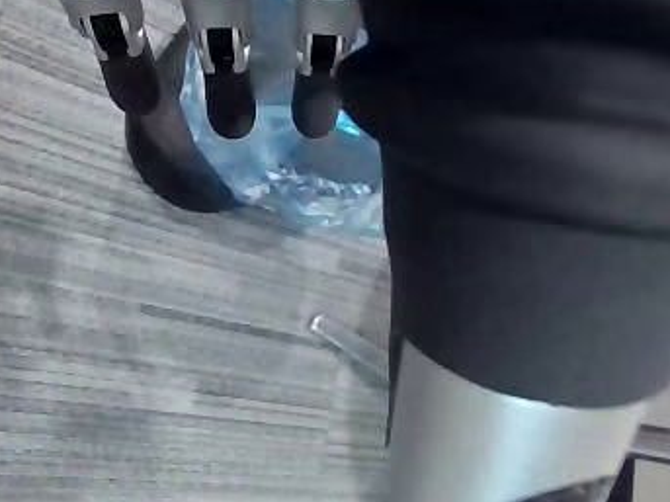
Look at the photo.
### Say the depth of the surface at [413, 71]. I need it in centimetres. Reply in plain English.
The distance between the lens and the surface at [413, 71] is 6.3 centimetres.

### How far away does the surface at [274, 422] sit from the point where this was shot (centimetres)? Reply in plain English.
The z-distance from the camera to the surface at [274, 422] is 71.5 centimetres.

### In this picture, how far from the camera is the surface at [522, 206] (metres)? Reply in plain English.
The camera sees the surface at [522, 206] at a depth of 0.063 metres.

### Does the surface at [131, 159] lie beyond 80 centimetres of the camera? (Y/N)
N

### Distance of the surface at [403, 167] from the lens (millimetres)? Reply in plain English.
From where the picture was taken, the surface at [403, 167] is about 71 millimetres away.

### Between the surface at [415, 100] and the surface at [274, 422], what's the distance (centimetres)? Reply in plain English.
Measured point to point, the surface at [415, 100] and the surface at [274, 422] are 69.2 centimetres apart.

